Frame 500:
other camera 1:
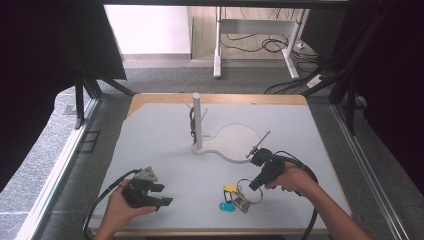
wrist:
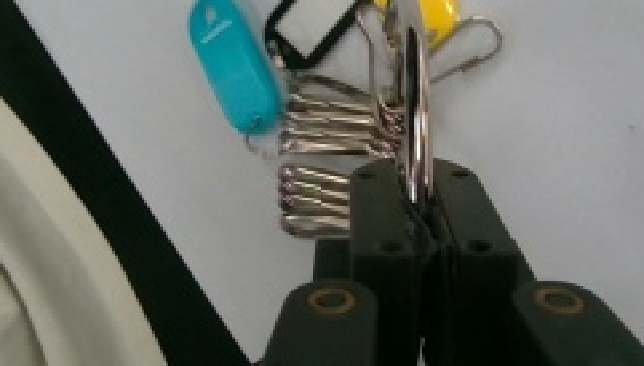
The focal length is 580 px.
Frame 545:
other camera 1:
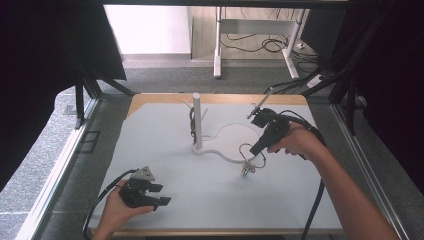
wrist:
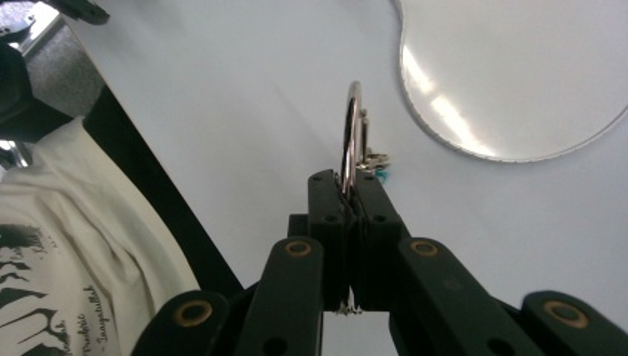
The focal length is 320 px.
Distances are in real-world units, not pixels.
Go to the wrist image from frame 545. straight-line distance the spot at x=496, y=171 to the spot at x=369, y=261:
0.218 m
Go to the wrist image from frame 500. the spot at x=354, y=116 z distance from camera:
0.173 m
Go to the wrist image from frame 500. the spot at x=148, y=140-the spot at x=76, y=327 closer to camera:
The spot at x=148, y=140
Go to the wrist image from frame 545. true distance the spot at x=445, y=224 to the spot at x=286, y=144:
0.151 m
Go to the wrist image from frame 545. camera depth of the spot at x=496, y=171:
0.253 m
